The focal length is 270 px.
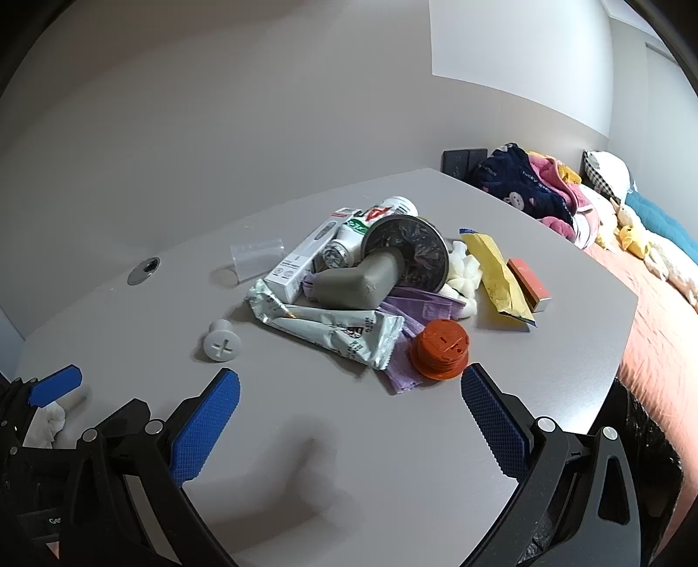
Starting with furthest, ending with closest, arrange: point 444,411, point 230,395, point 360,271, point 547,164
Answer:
point 547,164 > point 360,271 > point 444,411 > point 230,395

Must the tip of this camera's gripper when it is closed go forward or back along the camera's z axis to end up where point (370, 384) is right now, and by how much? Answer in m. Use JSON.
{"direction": "forward", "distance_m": 0.060}

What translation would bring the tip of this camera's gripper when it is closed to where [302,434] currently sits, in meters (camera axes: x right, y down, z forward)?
(-0.033, 0.060, 0.034)

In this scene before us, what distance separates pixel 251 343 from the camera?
221mm

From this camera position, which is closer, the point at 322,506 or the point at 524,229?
the point at 322,506

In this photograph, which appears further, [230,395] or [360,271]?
[360,271]

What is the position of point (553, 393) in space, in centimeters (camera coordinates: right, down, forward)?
(16.7, 8.2, 16.1)

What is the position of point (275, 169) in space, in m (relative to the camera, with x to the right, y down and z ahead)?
(-0.120, -0.197, 0.384)

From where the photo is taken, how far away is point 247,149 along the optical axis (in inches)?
13.35

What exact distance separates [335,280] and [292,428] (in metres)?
0.12

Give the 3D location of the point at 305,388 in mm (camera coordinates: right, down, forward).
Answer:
(-33, 71, 189)

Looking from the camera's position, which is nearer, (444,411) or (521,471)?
(521,471)

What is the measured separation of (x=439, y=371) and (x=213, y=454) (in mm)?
174

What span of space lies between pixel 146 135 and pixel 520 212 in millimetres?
596

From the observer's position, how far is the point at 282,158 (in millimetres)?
377

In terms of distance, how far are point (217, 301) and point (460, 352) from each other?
239 mm

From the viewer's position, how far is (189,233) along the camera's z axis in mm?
367

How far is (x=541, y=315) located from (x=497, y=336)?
6.5 cm

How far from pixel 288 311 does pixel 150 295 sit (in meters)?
0.21

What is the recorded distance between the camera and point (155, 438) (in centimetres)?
5.5

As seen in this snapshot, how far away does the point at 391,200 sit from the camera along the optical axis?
317 mm

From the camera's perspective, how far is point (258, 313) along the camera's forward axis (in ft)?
0.76

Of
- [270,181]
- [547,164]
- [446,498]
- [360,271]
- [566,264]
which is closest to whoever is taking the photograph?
[446,498]

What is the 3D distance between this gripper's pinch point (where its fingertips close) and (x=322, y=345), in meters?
0.08

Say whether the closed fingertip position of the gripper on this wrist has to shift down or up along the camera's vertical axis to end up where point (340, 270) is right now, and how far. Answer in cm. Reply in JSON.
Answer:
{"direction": "up", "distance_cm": 5.5}

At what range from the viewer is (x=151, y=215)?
31.3 cm

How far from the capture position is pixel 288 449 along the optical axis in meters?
0.15
